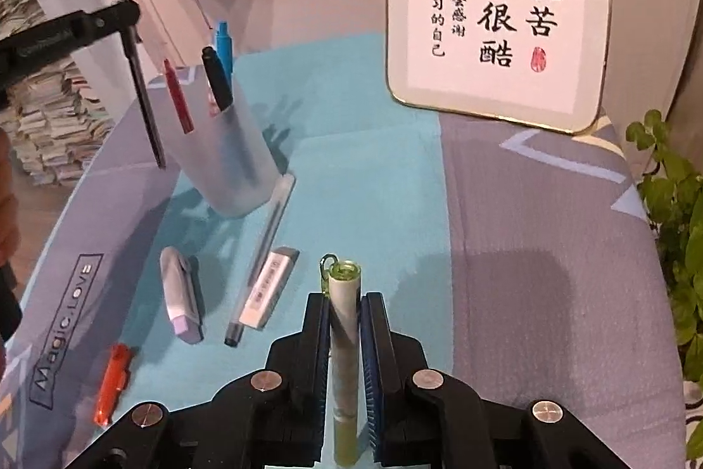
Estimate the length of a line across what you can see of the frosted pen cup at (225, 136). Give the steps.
Physical size ≈ 6.8 cm
Opposite edges: (174, 161), (256, 122)
Apparent size = sqrt((256 - 174)^2 + (161 - 122)^2) = 91 px
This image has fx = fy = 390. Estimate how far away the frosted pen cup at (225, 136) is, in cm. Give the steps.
Depth = focal length * physical size / apparent size = 390 * 6.8 / 91 = 29.1 cm
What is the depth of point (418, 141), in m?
0.322
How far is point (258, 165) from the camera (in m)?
0.301
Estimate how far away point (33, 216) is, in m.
1.323
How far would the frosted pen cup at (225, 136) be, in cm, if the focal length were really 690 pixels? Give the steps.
Depth = focal length * physical size / apparent size = 690 * 6.8 / 91 = 51.6 cm
